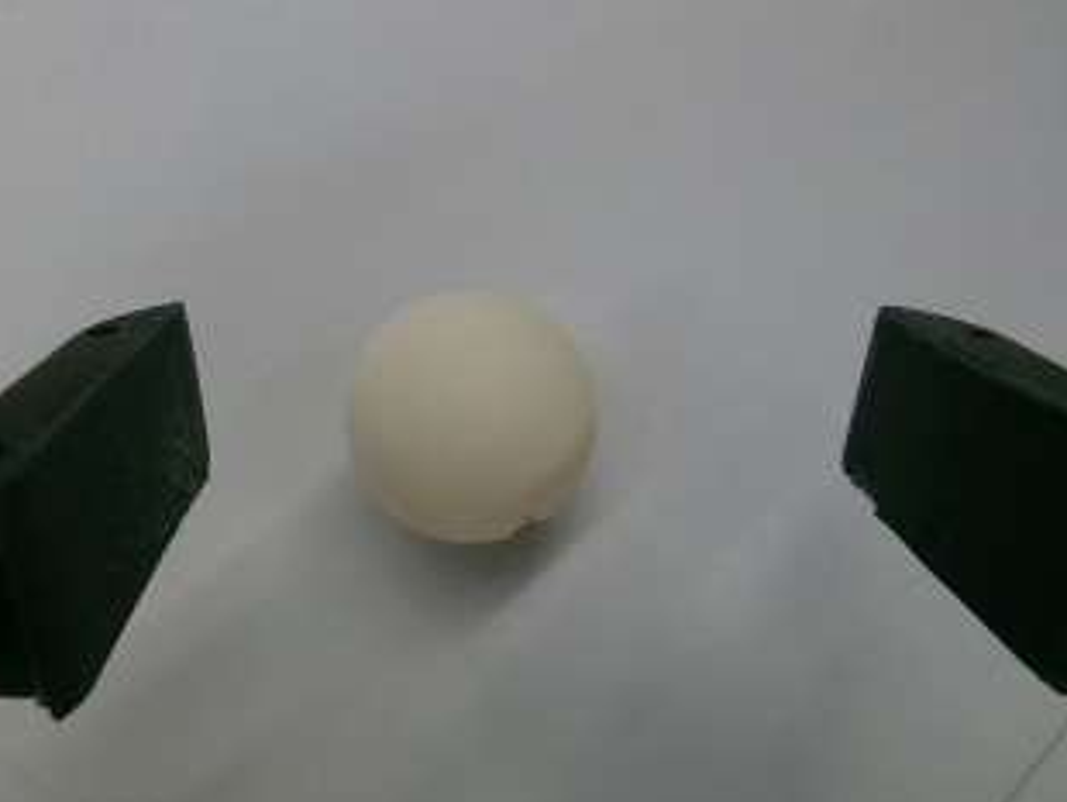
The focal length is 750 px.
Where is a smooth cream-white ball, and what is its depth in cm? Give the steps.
Pixel: (469, 397)
Endpoints: (416, 303), (526, 525)
Size in the image = √((526 − 416)² + (525 − 303)²) = 248 px
True size ≈ 3.6 cm
Depth = focal length × true size ÷ size in the image = 750 × 3.6 ÷ 248 = 10.9 cm
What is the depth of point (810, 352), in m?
0.149
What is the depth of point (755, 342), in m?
0.149
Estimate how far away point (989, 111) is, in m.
0.182
